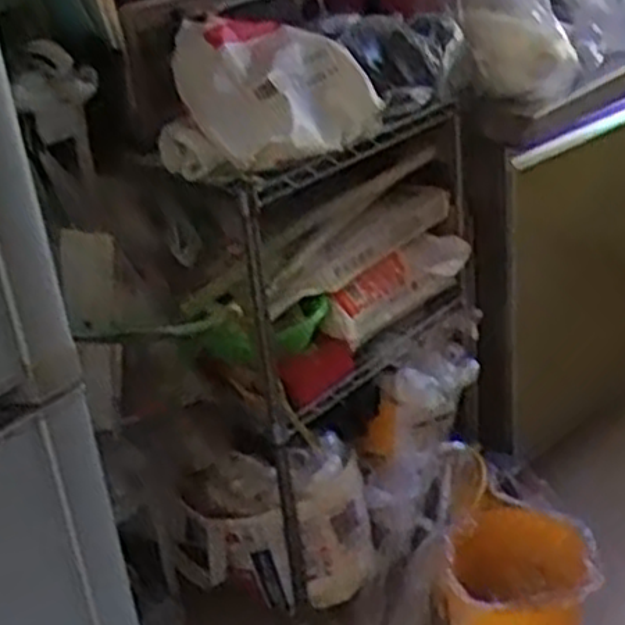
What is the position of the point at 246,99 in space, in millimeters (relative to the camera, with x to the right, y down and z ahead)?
(-68, -220, 1032)

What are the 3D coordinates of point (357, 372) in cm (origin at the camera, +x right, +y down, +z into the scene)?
(6.2, 8.3, 136.8)

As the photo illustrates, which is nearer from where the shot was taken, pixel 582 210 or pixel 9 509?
pixel 9 509

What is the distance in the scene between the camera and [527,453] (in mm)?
1597

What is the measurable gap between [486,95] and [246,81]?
0.388 metres

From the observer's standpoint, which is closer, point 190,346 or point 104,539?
point 104,539

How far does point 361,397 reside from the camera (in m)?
1.379

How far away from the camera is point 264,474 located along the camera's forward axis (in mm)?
1334

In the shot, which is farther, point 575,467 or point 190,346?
point 575,467

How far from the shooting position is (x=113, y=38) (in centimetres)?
94.6

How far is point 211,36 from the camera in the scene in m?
1.013

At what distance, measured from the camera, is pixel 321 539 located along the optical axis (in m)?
1.399

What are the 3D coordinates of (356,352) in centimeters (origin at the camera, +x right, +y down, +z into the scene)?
(6.0, 5.4, 136.6)

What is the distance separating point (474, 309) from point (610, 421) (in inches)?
17.86

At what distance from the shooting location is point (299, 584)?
1.409 metres

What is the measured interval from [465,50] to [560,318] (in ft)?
1.825

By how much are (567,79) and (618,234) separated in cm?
45.6

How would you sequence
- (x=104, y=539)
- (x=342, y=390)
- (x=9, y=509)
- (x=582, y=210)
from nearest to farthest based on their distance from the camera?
(x=9, y=509) < (x=104, y=539) < (x=342, y=390) < (x=582, y=210)

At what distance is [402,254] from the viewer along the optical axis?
137.3 cm

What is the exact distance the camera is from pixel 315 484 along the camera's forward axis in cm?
136.7

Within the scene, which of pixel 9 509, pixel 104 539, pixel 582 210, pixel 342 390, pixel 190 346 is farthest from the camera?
pixel 582 210

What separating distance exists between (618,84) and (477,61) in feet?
0.982

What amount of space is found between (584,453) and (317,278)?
2.247 ft
